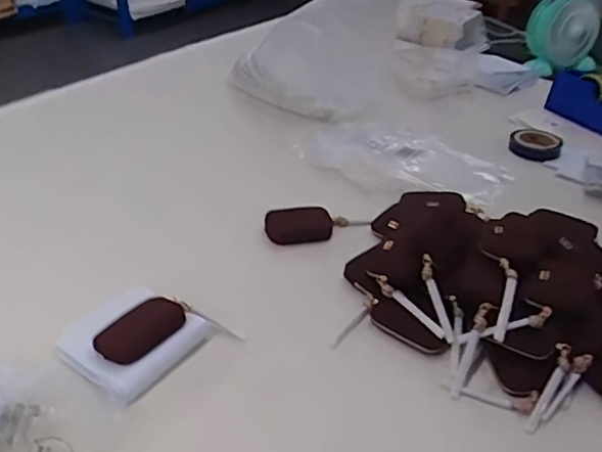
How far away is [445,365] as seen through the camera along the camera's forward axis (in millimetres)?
773

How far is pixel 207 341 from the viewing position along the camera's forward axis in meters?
0.794

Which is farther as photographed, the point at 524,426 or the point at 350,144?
the point at 350,144

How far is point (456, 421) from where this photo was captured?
0.728 metres

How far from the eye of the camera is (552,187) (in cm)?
118.0

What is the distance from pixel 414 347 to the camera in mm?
800

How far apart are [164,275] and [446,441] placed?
0.455 meters

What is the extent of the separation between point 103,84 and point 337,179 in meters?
0.717

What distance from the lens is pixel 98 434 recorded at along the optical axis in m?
0.659

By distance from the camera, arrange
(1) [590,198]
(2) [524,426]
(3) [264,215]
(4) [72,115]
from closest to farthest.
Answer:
(2) [524,426], (3) [264,215], (1) [590,198], (4) [72,115]

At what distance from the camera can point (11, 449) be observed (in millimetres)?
589

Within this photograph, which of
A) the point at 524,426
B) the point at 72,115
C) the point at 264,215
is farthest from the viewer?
the point at 72,115

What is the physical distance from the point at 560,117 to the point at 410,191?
555 mm

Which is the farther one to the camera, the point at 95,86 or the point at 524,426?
the point at 95,86

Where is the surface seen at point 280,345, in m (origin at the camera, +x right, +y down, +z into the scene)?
(-0.029, 0.169, 0.808)

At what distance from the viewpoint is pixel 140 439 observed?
67.8 cm

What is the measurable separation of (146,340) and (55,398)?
136mm

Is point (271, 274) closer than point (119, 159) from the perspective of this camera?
Yes

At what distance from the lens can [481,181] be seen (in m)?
1.169

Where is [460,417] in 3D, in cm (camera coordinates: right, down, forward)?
(20.5, 24.6, 73.1)

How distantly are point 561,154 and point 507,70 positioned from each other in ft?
1.778

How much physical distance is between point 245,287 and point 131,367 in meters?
0.211

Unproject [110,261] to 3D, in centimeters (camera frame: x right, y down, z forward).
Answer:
(-32.5, 6.0, 97.3)
